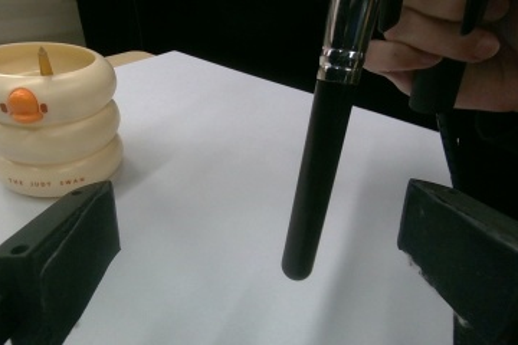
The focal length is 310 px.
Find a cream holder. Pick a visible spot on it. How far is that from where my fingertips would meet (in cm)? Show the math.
Where the fingertips would meet: pixel (254, 193), depth ~ 11.4 cm
Cream holder: pixel (46, 121), depth ~ 20.9 cm
Ahead = object depth - fingertip depth = 20.9 - 11.4 = 9.5 cm
Right of the fingertips ~ -13.1 cm
Down from the fingertips ~ -4.2 cm
Total distance = sqrt(ahead**2 + right**2 + down**2) = sqrt(9.5**2 + (-13.1)**2 + (-4.2)**2) = 16.7 cm
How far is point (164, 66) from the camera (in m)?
0.535
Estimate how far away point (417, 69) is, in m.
0.178
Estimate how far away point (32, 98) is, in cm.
19.7
